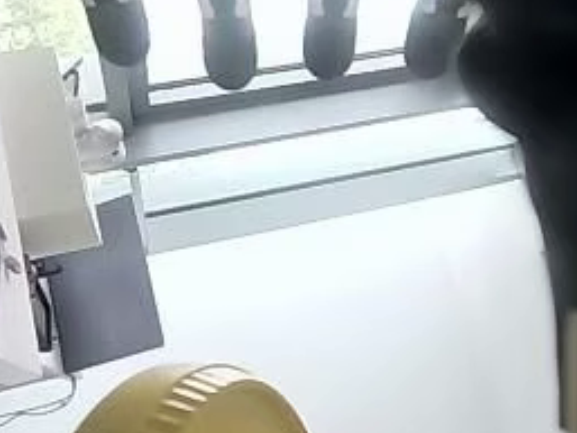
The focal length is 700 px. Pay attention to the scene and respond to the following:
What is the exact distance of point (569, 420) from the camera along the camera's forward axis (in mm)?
77

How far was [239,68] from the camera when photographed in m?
0.17

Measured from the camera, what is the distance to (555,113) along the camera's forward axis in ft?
0.18

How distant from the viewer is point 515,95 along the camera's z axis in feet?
0.19

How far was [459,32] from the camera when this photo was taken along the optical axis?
0.497 ft

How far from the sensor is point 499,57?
0.06 meters
